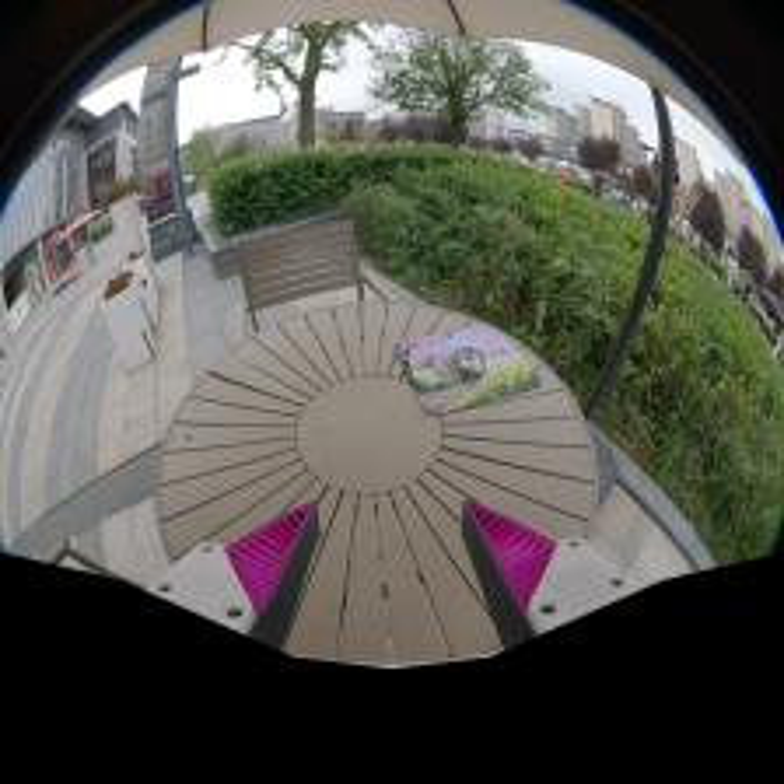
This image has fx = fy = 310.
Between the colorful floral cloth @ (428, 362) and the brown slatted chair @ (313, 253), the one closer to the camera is the colorful floral cloth.
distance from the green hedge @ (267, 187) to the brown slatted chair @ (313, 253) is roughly 98.1 inches
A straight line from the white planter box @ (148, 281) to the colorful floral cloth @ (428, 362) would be 129.9 inches long.
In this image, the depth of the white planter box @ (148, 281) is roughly 89.4 inches.
